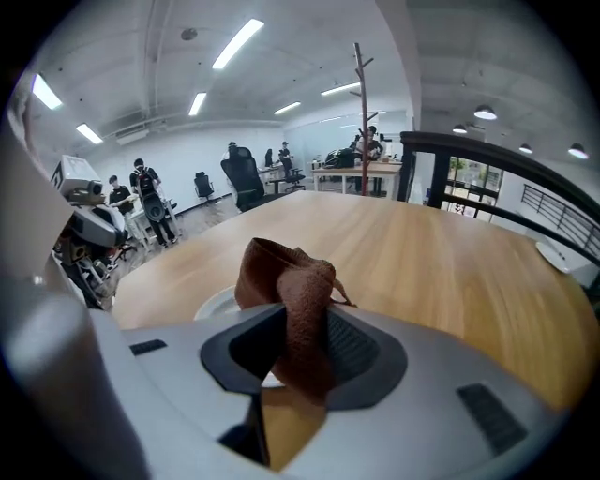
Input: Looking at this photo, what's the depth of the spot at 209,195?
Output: 15.5 ft.
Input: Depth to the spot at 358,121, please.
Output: 11.9 ft.
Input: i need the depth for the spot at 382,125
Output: 12.1 ft.
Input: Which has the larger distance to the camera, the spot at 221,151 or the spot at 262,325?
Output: The spot at 221,151.
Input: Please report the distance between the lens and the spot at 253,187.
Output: 5.6 ft.
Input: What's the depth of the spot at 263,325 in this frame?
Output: 0.2 ft.
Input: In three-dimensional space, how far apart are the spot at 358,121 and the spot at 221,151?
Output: 16.3 ft.
